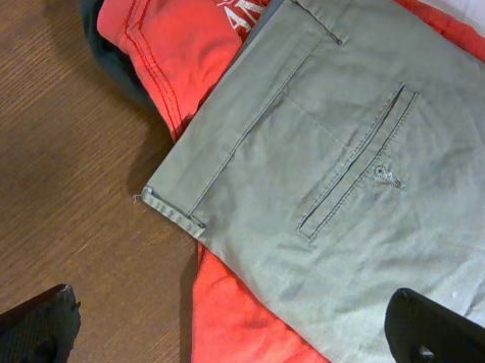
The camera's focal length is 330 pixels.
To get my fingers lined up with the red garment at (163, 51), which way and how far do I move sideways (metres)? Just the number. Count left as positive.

0.044

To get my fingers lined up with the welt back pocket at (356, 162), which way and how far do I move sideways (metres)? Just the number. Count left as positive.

-0.089

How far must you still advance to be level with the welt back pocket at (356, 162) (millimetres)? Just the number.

151

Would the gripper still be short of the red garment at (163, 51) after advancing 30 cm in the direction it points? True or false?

false

